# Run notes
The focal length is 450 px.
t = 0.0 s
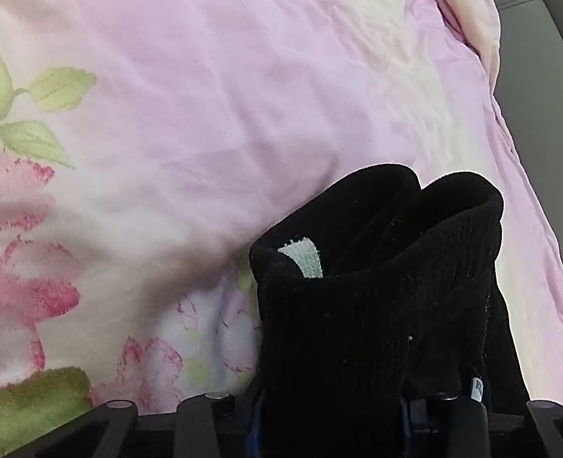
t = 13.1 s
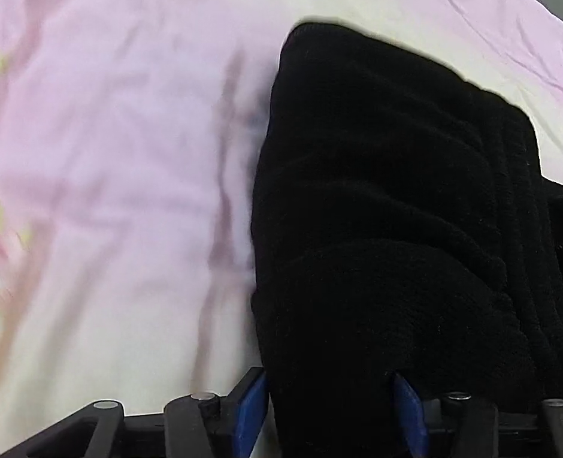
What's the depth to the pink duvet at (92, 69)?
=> around 22.4 centimetres
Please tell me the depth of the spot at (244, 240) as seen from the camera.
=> around 21.1 centimetres
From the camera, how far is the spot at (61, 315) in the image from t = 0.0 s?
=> around 10.6 centimetres
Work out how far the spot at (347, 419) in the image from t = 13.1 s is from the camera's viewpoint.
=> around 12.5 centimetres
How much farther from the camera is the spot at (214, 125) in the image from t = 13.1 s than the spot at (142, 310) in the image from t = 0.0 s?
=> 12.0 centimetres
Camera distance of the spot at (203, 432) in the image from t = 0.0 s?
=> around 8.2 centimetres
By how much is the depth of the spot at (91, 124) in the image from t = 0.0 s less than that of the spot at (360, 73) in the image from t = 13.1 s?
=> 8.3 centimetres
